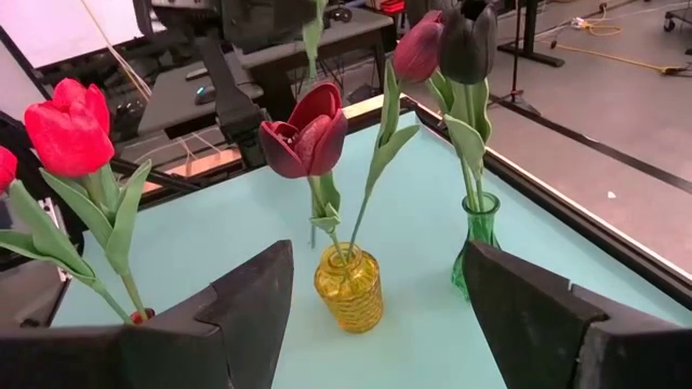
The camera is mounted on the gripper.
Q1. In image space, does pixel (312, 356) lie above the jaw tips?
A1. no

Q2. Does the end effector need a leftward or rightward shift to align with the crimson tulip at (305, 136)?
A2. left

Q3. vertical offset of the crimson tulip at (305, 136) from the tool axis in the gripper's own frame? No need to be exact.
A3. up: 2 centimetres

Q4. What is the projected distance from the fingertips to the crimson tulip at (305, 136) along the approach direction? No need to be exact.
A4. 7 centimetres

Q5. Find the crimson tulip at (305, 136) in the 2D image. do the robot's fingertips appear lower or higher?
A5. lower

